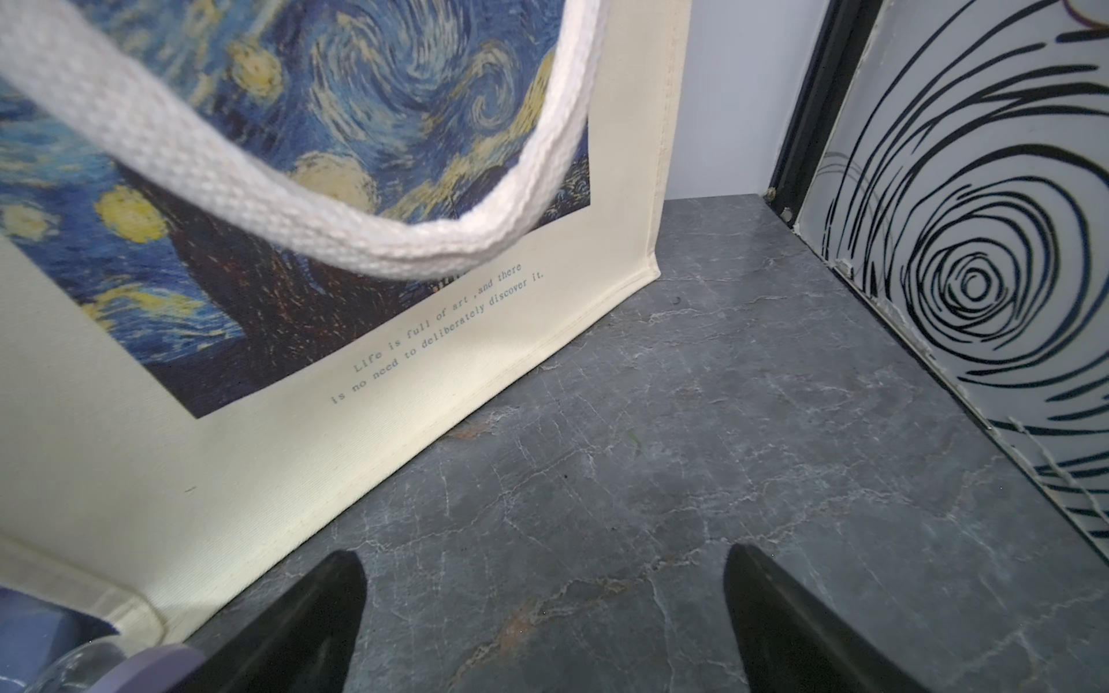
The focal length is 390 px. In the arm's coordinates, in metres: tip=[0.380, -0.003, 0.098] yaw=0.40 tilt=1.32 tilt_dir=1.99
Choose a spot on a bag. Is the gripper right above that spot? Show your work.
Bag: pixel (225, 381)
Going straight down, the gripper lands at: (560, 665)
Error right in the picture ~ -0.131 m
Error up in the picture ~ 0.068 m
Picture right, in the arm's axes = (cos(yaw), sin(yaw)) = (cos(0.40), sin(0.40)) = (0.921, 0.389)
Picture up, in the arm's axes = (-sin(yaw), cos(yaw)) = (-0.389, 0.921)
Move = error right * picture right + error up * picture up = -0.131 * (0.921, 0.389) + 0.068 * (-0.389, 0.921) = (-0.147, 0.012) m
New position = tip + move = (0.380, -0.003) + (-0.147, 0.012) = (0.233, 0.009) m
Distance to move = sqrt((-0.147)**2 + 0.012**2) = 0.147 m
Lined up (within 0.02 m)? 0.147 >= 0.02, so no
